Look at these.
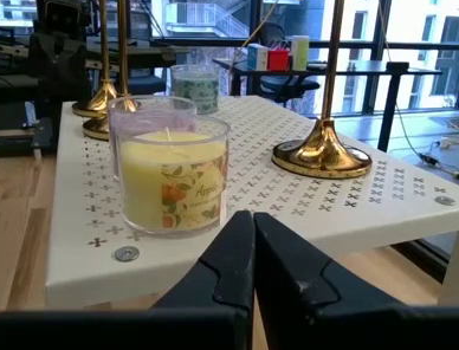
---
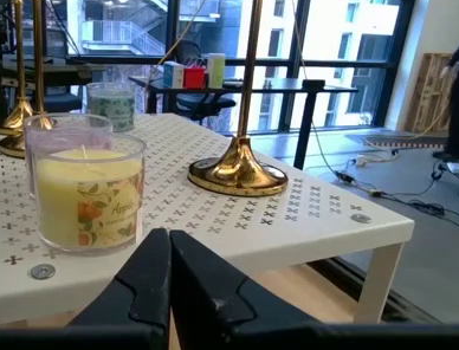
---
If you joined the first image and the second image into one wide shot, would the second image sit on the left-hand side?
no
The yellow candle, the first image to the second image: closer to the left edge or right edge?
left edge
